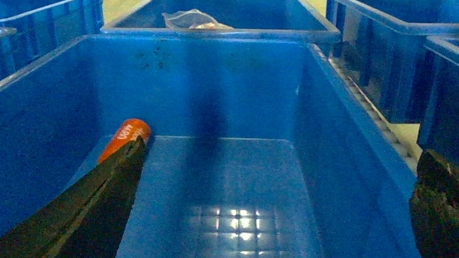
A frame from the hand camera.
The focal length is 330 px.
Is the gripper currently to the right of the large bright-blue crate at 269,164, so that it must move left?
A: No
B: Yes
A: No
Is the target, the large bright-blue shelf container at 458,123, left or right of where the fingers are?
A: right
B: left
A: right
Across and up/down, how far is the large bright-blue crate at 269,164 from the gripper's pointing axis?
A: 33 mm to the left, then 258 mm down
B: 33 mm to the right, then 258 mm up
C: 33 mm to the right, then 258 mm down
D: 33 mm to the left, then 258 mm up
C: 33 mm to the right, then 258 mm down
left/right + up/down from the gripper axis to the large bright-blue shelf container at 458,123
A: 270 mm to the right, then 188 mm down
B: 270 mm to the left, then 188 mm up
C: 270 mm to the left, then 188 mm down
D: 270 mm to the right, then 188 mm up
A: 270 mm to the right, then 188 mm down
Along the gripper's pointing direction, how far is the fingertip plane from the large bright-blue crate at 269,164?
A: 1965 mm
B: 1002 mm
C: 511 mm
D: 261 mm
D: 261 mm
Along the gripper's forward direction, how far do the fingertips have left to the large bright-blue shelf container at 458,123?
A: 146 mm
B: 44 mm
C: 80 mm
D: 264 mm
D: 264 mm
